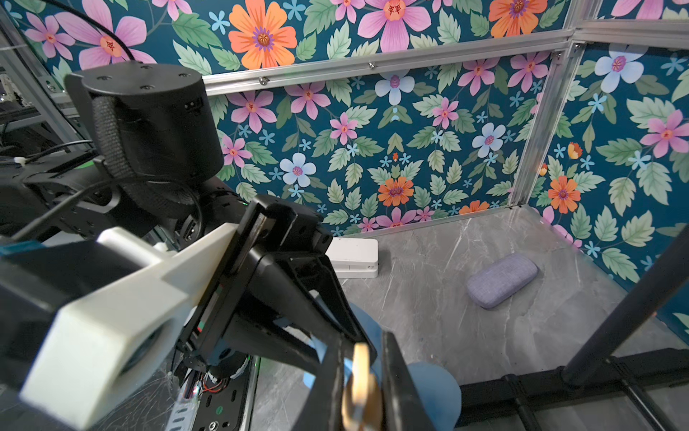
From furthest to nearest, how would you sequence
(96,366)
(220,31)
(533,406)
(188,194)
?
(220,31) > (533,406) > (188,194) > (96,366)

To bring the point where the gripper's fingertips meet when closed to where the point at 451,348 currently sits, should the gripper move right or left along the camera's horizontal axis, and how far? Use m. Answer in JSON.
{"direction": "right", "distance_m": 0.168}

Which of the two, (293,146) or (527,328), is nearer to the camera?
(527,328)

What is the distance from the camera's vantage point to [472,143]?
24.92 inches

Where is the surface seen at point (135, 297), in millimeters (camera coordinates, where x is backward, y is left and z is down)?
(-76, 70, 26)

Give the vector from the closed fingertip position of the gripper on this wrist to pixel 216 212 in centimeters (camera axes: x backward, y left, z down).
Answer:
(-7.9, 10.2, -4.9)

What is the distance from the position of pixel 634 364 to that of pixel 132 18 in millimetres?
908

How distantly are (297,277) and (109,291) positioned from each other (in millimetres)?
78

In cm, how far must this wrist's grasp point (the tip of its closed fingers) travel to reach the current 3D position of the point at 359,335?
5.2

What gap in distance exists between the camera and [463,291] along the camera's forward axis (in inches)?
20.07

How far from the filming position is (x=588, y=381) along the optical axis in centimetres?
34.1

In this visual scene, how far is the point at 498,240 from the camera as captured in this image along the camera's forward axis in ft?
2.002

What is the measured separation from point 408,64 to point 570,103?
1.300ft

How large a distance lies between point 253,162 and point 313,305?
0.515 meters

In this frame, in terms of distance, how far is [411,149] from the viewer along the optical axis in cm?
61.7

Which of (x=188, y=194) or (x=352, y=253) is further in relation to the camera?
(x=352, y=253)

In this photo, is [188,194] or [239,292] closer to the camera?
[239,292]

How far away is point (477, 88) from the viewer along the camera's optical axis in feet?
1.821

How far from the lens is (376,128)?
0.570 metres

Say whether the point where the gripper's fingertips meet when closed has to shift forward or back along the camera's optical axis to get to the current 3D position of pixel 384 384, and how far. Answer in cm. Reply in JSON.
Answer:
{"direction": "back", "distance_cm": 2.6}

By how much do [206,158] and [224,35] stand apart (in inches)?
14.47

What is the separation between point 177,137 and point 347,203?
1.737 ft

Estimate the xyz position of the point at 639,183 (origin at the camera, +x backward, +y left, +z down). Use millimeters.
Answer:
(-446, -526, -46)

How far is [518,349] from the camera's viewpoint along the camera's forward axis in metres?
0.415

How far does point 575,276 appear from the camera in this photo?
51.2 centimetres

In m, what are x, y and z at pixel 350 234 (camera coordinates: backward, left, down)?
(-0.720, 0.015, 0.068)

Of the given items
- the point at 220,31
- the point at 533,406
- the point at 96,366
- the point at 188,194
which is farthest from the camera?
the point at 220,31
